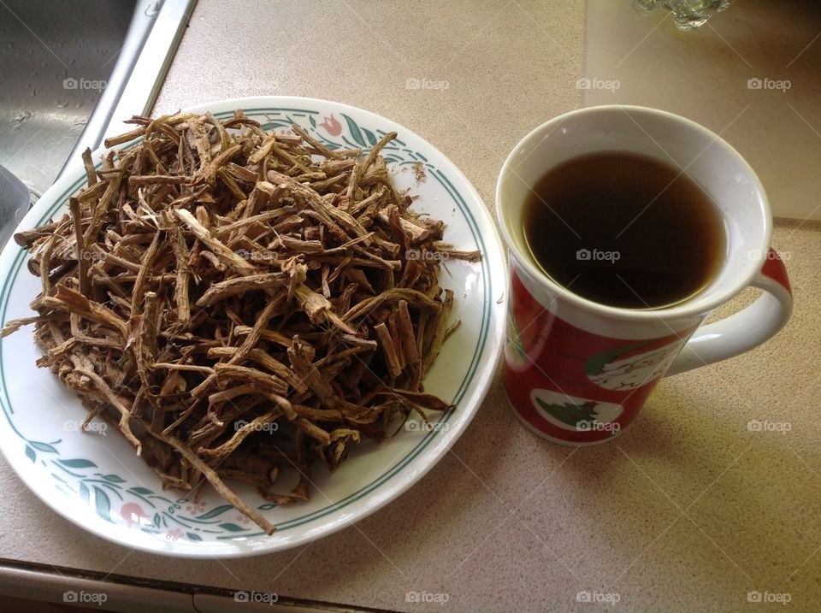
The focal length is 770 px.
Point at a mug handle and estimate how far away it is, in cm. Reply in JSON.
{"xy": [742, 321], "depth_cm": 27.1}
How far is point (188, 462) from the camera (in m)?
0.29
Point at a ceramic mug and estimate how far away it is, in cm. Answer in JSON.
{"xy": [614, 344], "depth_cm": 24.7}
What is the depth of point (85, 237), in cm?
32.5
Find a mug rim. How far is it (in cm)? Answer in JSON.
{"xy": [626, 312], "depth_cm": 22.9}
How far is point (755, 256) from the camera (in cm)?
23.5
